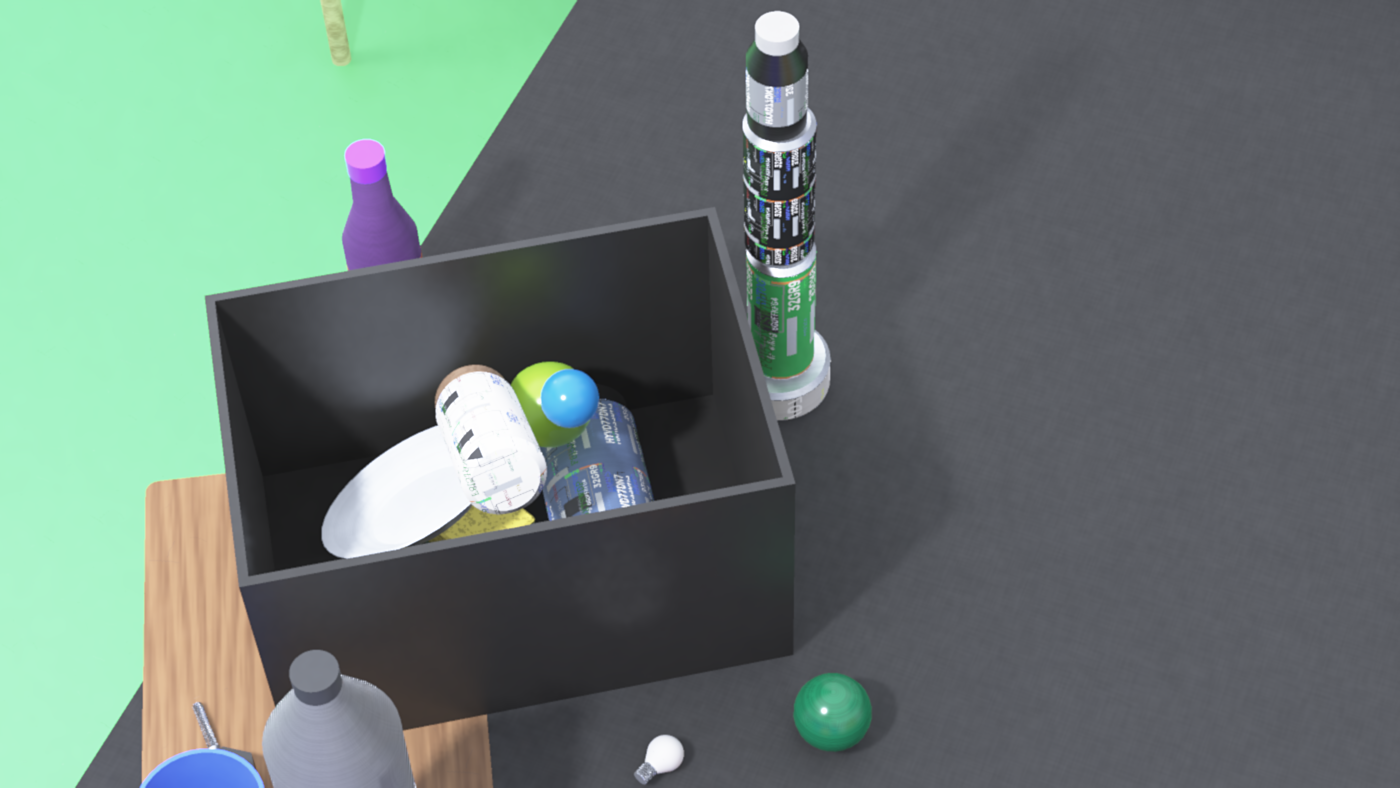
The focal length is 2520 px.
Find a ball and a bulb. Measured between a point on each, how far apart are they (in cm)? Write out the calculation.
Ball: at (832, 712), depth: about 180.0 cm
Bulb: at (660, 758), depth: about 181.5 cm
Gap in the image plane: about 12.8 cm
Depth gap = 181.5 - 180.0 = 1.5 cm
Total distance = sqrt(gap in the image plane^2 + depth gap^2) = sqrt(12.8^2 + 1.5^2) = 12.9 cm
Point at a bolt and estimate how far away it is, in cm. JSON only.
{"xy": [205, 726], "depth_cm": 185.5}
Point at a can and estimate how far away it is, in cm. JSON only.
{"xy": [782, 315], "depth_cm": 194.0}
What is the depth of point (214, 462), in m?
3.198
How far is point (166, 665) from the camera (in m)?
1.899
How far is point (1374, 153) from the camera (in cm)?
219.2
